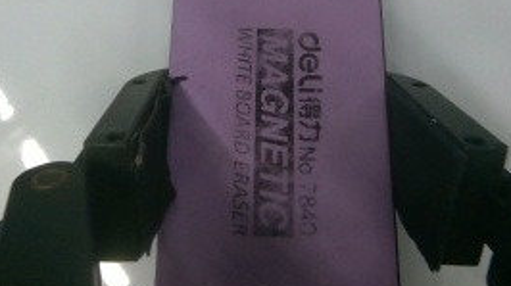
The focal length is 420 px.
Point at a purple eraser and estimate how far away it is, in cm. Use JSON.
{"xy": [279, 237], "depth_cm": 7.7}
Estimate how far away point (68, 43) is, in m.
0.130
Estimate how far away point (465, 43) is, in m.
0.124
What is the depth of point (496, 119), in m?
0.118
